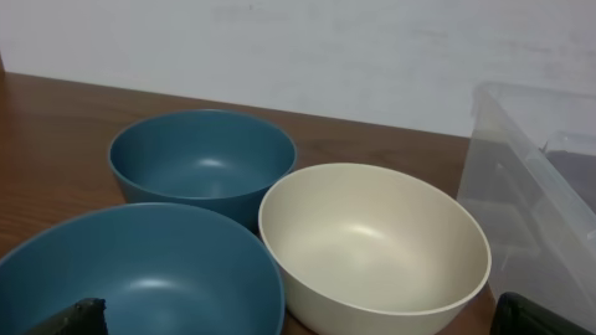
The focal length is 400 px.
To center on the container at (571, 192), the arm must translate right.
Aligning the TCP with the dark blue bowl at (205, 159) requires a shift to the left.
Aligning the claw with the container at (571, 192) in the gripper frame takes 16 cm to the right and 4 cm down.
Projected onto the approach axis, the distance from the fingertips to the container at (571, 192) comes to 13 cm.
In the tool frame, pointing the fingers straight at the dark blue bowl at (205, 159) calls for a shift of 10 cm to the left and 11 cm down.
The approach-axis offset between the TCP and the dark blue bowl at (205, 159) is 34 cm.
